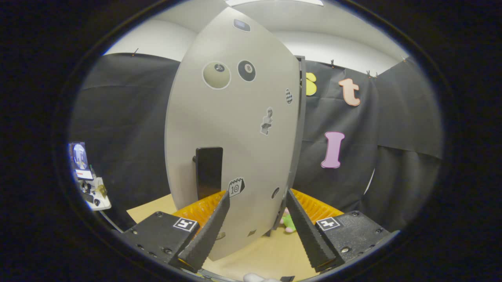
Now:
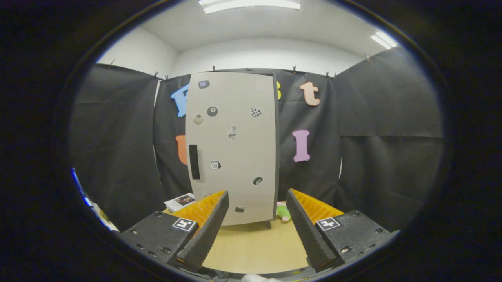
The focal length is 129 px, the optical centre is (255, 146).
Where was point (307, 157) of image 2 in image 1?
[337, 164]
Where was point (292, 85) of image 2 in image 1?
[329, 80]
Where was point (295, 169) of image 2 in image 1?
[319, 176]
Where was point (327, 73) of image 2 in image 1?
[368, 72]
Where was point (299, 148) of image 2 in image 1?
[329, 152]
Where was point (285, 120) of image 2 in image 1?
[319, 117]
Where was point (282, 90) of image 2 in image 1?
[319, 84]
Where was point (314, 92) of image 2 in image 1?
[354, 91]
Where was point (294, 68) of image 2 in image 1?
[332, 62]
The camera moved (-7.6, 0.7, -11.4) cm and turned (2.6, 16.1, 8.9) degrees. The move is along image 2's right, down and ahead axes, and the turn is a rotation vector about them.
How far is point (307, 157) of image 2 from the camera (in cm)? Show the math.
In image 1: (337, 164)
Lens distortion: too large to triangulate
Depth by eye ≈ 109.7 cm
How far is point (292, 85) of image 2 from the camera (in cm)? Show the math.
In image 1: (329, 80)
Lens distortion: too large to triangulate
Depth by eye ≈ 107.0 cm
